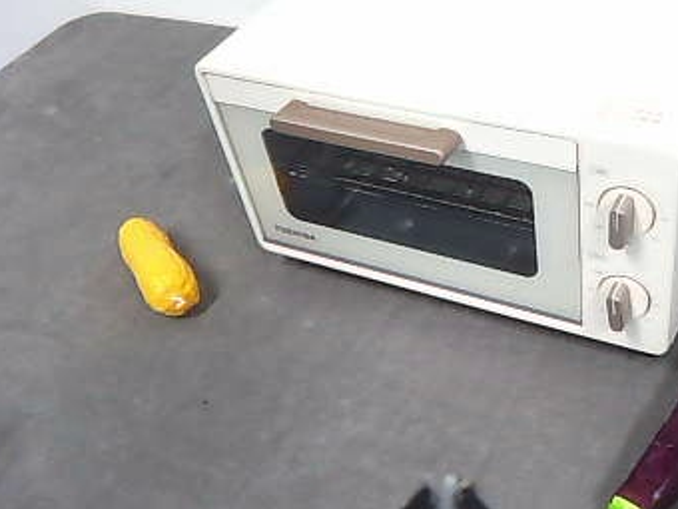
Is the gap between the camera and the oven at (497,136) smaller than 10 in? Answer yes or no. no
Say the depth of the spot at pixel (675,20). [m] 0.605 m
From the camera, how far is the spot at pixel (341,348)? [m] 0.718 m
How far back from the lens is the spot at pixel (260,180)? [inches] 28.9 in
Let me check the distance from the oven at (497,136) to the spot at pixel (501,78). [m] 0.048 m
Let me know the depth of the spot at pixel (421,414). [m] 0.652 m
